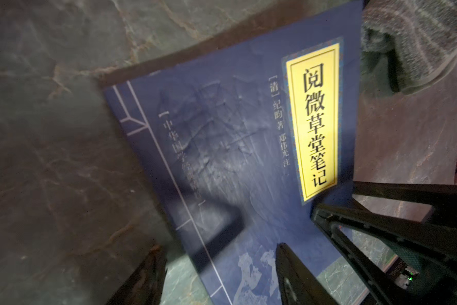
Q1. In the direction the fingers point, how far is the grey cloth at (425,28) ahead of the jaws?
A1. Approximately 0.093 metres.

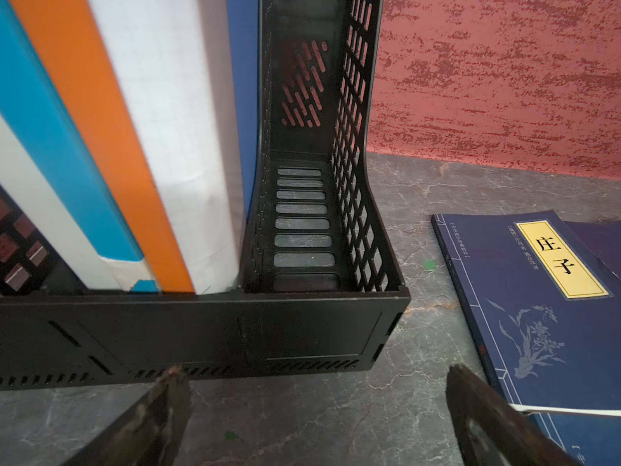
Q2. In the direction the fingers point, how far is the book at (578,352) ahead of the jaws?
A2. Approximately 0.073 metres.

